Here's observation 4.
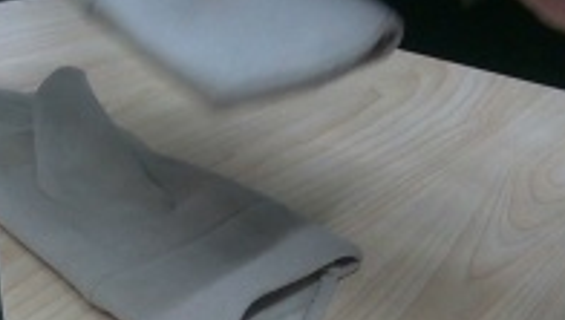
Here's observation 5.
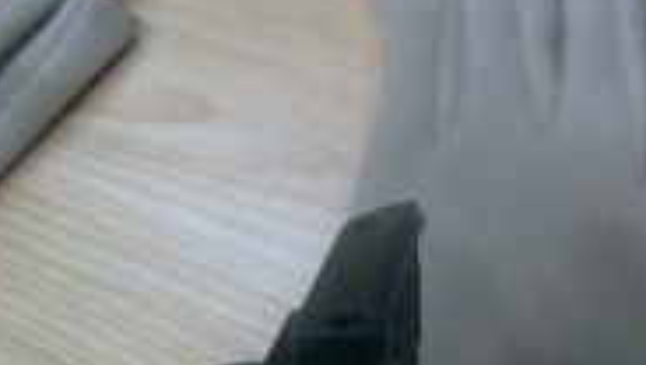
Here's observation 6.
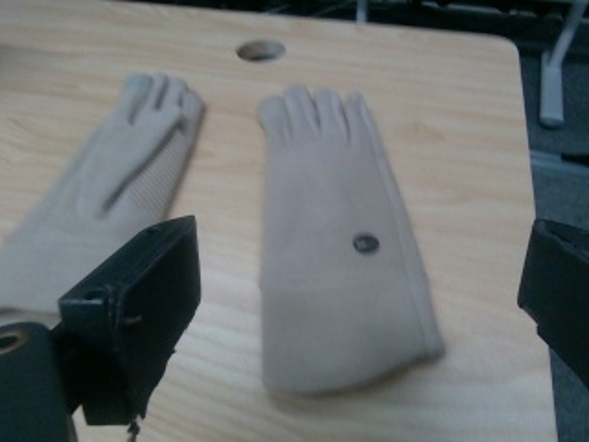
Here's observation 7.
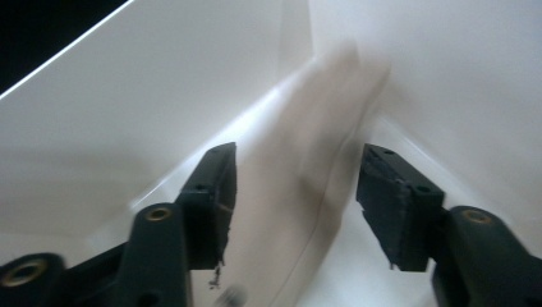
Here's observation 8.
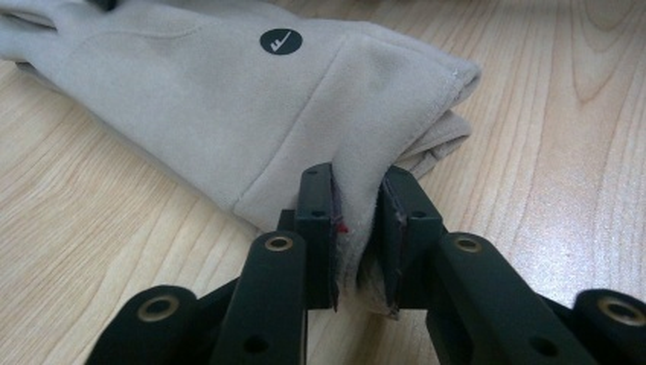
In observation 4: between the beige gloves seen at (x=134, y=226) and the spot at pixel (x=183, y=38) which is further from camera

The beige gloves seen at (x=134, y=226).

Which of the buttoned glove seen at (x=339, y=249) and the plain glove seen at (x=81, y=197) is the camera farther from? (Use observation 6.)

The plain glove.

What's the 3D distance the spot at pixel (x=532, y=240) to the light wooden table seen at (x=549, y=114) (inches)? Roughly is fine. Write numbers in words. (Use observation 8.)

Two inches.

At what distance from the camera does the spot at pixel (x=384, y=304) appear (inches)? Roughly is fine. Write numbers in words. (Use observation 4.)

Eight inches.

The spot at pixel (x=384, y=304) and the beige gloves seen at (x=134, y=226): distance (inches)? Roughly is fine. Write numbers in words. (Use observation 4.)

Four inches.

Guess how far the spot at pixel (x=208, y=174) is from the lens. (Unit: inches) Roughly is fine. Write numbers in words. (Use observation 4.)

Eleven inches.

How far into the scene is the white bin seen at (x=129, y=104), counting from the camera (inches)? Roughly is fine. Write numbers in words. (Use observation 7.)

Seven inches.

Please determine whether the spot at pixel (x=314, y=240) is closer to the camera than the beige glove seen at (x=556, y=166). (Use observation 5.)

No.

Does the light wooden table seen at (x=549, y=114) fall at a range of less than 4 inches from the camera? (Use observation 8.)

No.

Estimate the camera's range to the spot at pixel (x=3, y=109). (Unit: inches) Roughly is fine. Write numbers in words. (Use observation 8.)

Seven inches.

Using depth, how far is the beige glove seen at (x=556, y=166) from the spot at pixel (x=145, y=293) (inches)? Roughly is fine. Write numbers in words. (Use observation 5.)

Three inches.

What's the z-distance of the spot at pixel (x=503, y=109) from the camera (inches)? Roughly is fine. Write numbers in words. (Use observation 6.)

Thirteen inches.

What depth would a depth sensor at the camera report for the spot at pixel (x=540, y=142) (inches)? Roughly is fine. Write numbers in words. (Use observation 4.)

Thirteen inches.

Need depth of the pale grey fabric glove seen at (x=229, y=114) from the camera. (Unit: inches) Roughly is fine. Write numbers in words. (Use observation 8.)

Five inches.

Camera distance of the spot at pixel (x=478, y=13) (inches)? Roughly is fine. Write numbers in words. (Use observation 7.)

Five inches.

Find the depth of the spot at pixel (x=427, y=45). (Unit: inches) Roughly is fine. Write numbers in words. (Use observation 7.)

Six inches.

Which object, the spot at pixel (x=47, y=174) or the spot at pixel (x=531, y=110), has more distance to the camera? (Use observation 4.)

The spot at pixel (x=531, y=110).

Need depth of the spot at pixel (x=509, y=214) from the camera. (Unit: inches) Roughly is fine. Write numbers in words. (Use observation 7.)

Seven inches.

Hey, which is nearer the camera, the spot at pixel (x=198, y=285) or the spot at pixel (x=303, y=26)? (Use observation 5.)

The spot at pixel (x=198, y=285).

